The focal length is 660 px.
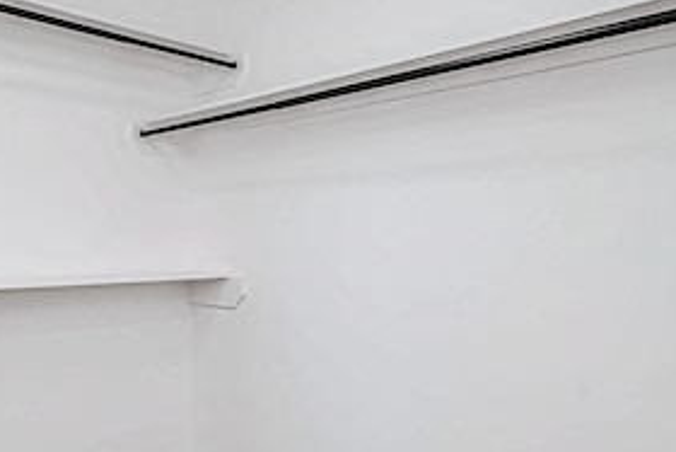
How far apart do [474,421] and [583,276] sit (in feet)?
1.89

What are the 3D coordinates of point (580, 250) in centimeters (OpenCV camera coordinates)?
(66, 7, 211)

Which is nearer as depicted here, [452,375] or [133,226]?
[452,375]

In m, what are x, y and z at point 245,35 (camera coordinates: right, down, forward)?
(-0.44, -0.85, 2.94)

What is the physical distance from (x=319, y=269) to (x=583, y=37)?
48.7 inches

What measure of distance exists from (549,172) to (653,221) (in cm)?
30

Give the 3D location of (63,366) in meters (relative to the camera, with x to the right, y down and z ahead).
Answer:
(-1.14, 0.59, 2.53)

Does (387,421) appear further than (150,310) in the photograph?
No

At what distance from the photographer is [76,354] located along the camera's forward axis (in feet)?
8.47

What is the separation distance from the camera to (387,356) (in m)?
2.46

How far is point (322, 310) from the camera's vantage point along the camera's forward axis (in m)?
2.64

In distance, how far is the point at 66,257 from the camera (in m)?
2.53

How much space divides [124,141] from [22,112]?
0.50 m

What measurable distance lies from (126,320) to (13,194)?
30.5 inches

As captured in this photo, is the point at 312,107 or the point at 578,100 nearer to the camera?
the point at 578,100

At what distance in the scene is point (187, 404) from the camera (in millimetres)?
3055

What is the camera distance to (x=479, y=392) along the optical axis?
89.4 inches

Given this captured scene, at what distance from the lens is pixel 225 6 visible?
3.01 metres

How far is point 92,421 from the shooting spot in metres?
2.63

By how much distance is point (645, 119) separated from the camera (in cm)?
202

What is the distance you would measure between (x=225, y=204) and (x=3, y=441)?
138 centimetres
